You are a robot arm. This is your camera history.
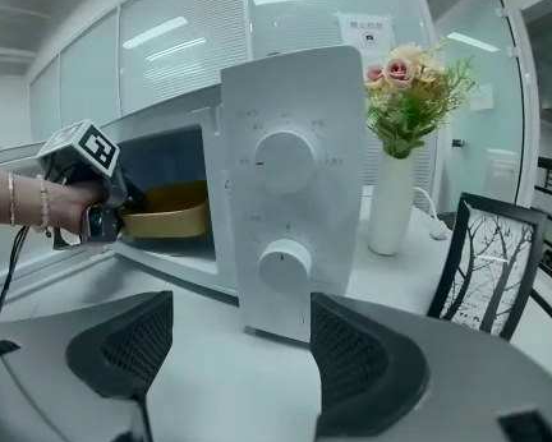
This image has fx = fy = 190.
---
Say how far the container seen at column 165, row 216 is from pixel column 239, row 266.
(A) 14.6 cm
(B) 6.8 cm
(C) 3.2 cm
A
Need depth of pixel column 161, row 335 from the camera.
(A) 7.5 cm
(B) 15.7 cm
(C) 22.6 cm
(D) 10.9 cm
A
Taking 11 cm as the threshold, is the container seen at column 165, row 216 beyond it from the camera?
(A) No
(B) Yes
B
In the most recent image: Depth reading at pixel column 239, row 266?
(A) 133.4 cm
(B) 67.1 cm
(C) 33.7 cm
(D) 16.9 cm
D
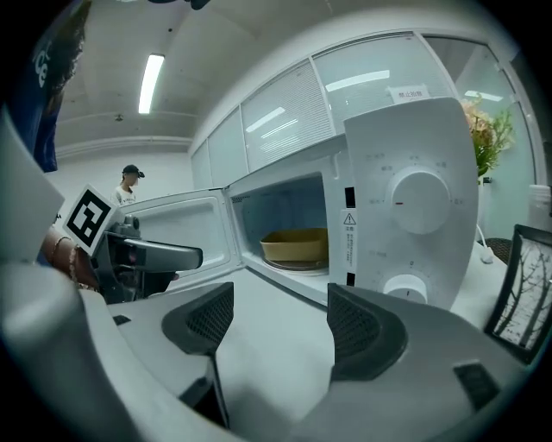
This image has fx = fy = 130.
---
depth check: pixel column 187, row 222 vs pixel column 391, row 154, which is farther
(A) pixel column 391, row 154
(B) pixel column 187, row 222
B
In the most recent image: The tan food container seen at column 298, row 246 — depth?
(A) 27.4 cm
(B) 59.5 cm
A
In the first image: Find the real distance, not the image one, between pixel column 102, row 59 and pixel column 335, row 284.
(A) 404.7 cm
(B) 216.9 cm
B
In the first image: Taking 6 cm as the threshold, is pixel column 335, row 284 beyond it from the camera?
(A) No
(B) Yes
B
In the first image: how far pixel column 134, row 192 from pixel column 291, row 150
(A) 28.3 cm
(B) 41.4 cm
A
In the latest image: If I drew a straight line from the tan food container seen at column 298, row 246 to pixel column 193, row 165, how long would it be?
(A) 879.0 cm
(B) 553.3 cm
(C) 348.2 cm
C
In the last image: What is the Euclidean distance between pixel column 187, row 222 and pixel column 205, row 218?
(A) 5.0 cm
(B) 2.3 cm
A
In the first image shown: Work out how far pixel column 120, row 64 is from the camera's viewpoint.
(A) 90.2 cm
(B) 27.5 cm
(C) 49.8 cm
A
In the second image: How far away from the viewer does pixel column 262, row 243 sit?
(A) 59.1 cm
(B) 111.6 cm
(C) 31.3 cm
C
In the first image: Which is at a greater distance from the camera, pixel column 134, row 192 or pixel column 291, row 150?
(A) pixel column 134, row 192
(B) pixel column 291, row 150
A
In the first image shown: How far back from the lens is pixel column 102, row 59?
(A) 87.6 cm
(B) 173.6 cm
A
